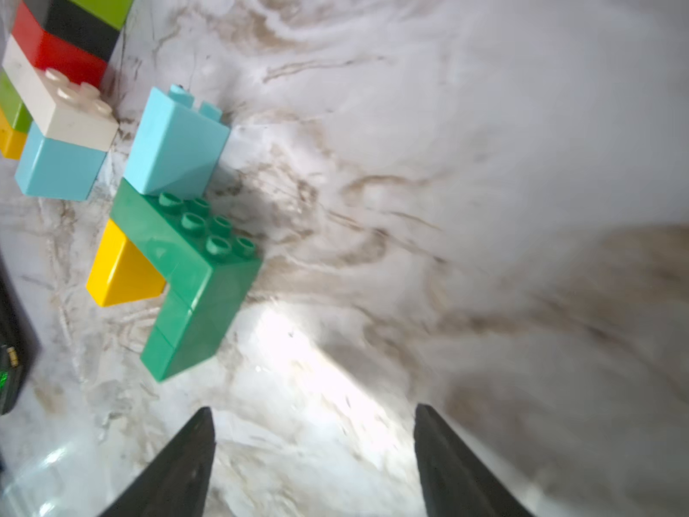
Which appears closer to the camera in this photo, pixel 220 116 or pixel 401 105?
pixel 401 105

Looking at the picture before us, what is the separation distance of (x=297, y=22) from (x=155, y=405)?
202 millimetres

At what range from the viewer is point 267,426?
0.442 ft

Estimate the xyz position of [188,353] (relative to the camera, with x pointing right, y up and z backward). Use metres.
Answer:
(-0.068, -0.039, -0.120)

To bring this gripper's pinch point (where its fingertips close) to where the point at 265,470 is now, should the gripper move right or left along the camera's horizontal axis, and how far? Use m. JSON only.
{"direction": "left", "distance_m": 0.030}

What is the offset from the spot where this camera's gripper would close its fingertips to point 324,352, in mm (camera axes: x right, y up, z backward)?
(0, 13, -28)

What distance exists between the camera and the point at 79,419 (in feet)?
0.636

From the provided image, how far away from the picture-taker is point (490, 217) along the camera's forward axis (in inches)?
3.91

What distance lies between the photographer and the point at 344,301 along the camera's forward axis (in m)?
0.118

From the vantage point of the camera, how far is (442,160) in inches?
4.06

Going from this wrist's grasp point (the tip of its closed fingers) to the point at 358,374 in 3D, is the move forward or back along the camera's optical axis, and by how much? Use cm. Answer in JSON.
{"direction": "forward", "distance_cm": 2.3}

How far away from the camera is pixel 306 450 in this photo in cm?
12.8

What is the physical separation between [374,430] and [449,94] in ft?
0.388

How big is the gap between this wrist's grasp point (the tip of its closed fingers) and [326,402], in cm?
2.9

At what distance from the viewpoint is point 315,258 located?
0.122 m

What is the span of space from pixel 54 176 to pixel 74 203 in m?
0.035

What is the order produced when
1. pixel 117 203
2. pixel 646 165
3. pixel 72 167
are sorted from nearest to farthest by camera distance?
pixel 646 165 → pixel 117 203 → pixel 72 167

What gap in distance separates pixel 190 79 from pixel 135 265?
0.092 meters

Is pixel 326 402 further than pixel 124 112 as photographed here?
No

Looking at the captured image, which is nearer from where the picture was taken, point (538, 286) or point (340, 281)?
point (538, 286)

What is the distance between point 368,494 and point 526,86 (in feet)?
0.483

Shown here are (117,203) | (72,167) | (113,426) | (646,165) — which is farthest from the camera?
(113,426)

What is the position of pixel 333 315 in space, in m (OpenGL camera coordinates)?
(-0.005, -0.022, -0.120)

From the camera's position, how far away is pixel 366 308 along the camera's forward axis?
0.115 metres

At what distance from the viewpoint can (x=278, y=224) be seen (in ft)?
0.417

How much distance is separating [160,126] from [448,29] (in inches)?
4.35

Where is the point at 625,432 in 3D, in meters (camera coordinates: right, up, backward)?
(0.079, -0.046, -0.091)
